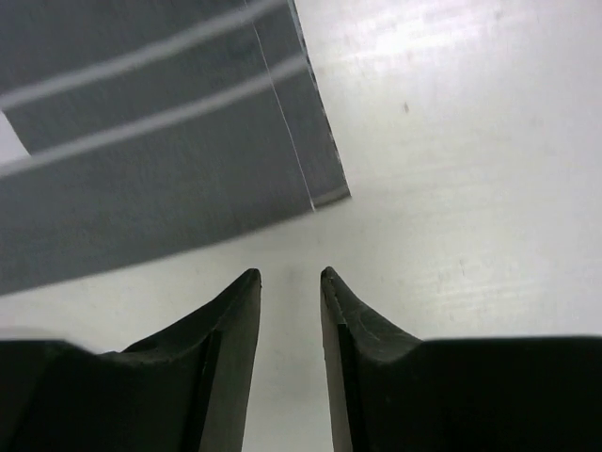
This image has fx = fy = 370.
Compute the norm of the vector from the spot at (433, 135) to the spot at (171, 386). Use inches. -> That's roughly 6.6 inches.
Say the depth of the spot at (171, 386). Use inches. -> 2.3 inches or so.
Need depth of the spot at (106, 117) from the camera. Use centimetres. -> About 19.2 centimetres.
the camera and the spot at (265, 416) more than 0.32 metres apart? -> no
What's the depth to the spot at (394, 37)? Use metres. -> About 0.173 metres.
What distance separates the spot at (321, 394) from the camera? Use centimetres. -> 22.2 centimetres, roughly.
